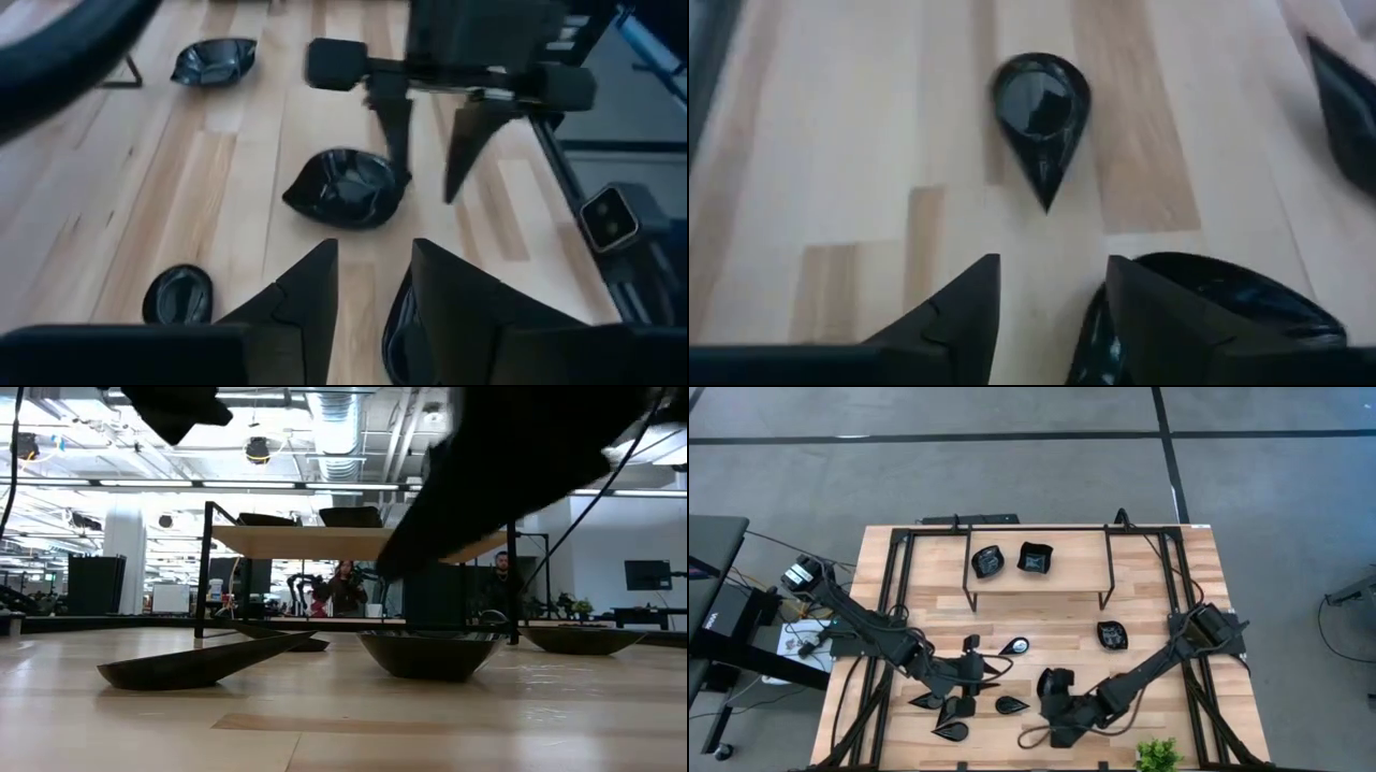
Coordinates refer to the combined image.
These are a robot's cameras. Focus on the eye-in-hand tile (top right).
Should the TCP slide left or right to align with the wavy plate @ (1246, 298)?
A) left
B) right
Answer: B)
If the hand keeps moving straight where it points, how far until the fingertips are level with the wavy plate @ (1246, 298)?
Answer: 1.0 cm
